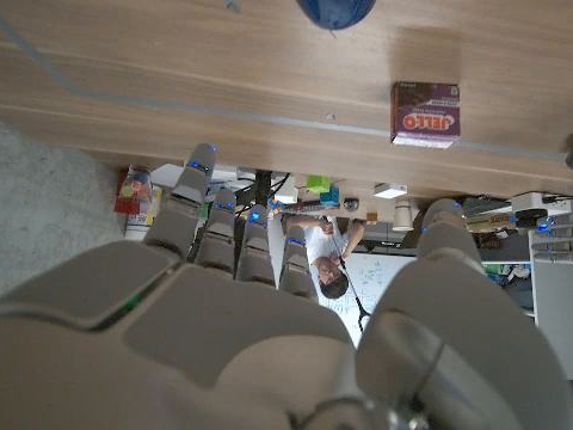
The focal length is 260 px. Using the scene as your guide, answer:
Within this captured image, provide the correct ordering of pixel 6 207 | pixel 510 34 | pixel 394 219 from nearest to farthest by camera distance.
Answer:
pixel 510 34, pixel 6 207, pixel 394 219

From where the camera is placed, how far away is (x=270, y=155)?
647mm

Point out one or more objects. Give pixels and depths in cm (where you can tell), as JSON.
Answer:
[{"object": "package", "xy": [425, 114], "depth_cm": 34.4}, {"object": "blue cup", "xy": [337, 13]}]

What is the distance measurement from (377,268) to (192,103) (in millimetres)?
2002

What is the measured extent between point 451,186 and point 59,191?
1.10 meters

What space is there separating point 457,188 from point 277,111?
606 millimetres

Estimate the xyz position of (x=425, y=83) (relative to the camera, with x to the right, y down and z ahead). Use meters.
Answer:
(0.194, -0.169, 0.352)

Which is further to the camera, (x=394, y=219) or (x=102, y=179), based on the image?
(x=394, y=219)

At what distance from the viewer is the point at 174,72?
0.40 m

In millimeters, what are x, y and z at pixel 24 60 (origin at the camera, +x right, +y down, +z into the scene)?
(-356, -196, 409)

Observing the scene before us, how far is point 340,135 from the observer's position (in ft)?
1.70

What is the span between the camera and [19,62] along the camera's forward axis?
0.41 meters

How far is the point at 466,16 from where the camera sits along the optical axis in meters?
0.26

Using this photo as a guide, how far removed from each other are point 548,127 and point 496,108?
0.13m

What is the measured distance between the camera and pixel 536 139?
0.45 m

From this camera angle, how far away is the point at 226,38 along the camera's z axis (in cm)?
32.9

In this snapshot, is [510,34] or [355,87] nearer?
[510,34]

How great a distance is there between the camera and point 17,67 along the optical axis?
1.399 feet
